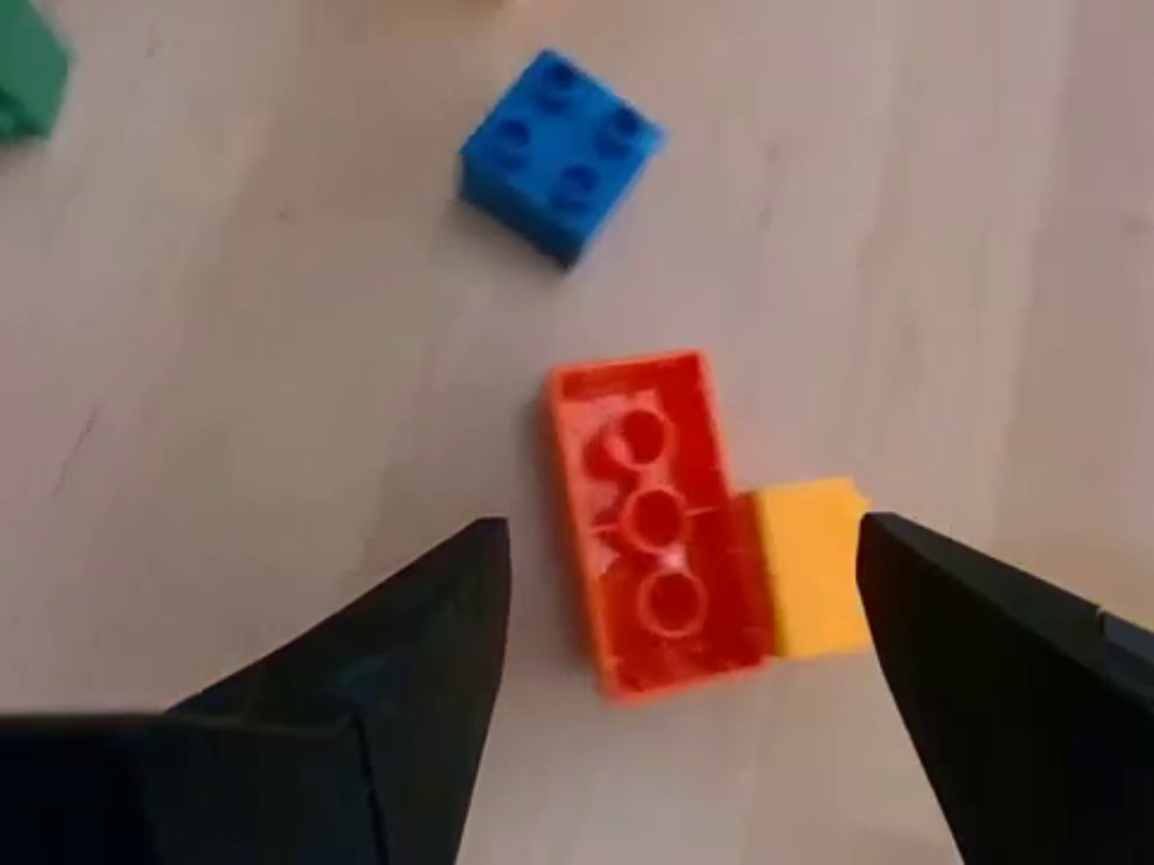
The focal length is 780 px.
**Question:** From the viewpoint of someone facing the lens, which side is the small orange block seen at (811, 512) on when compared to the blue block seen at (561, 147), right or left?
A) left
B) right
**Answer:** A) left

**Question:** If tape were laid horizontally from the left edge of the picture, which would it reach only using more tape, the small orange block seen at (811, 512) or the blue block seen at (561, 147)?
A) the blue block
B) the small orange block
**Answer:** B) the small orange block

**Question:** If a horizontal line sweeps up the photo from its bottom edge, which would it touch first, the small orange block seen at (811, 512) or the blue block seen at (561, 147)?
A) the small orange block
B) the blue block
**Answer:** A) the small orange block

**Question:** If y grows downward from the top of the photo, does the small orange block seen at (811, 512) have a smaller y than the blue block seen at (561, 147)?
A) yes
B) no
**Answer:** B) no

